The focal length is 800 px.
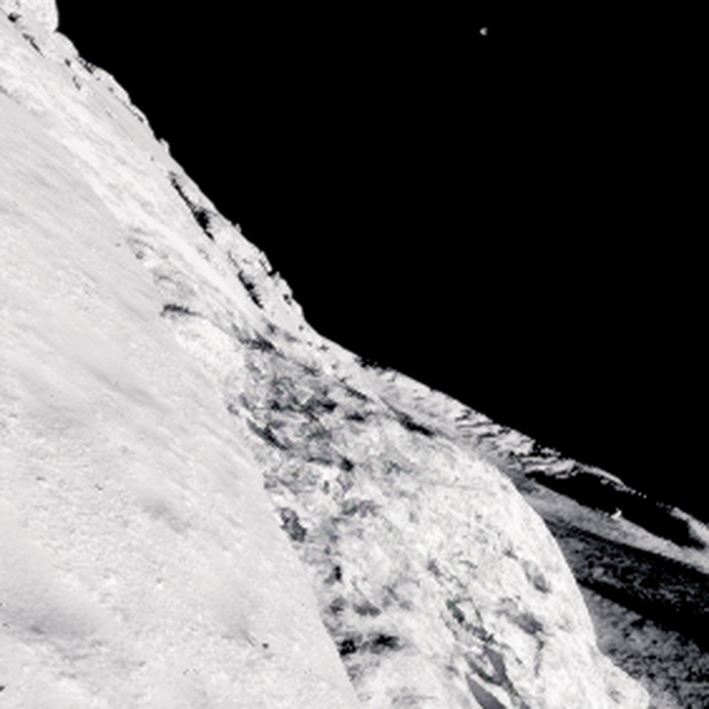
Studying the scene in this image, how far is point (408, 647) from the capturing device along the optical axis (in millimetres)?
8353

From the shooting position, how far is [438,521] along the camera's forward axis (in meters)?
11.5

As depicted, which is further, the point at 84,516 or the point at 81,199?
the point at 81,199

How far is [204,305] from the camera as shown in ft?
43.7

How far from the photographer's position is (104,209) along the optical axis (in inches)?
549

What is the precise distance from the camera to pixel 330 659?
7.37 meters

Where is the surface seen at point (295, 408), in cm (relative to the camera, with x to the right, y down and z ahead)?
(-93, 84, 1202)

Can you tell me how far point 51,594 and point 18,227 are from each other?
6.33m

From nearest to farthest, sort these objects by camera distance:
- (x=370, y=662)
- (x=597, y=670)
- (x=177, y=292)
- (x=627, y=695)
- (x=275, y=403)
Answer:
(x=370, y=662) → (x=275, y=403) → (x=177, y=292) → (x=597, y=670) → (x=627, y=695)

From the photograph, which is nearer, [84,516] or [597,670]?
[84,516]

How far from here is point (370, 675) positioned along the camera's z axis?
7570mm

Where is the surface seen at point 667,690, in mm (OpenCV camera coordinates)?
(20495, 22957, 57532)

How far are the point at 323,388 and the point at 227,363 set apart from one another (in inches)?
77.7

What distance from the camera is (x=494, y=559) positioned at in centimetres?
1194

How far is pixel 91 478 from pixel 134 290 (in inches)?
229

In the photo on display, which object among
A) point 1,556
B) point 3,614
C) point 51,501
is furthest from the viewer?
point 51,501

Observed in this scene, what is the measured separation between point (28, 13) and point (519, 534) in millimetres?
22311

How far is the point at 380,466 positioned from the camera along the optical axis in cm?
1166

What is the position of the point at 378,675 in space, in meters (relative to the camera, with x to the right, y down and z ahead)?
(0.21, 3.09, 7.61)

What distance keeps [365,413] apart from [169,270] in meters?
4.15

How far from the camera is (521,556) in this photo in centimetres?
1259

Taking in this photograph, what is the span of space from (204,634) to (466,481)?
7.54 meters

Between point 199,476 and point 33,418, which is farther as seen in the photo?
point 199,476
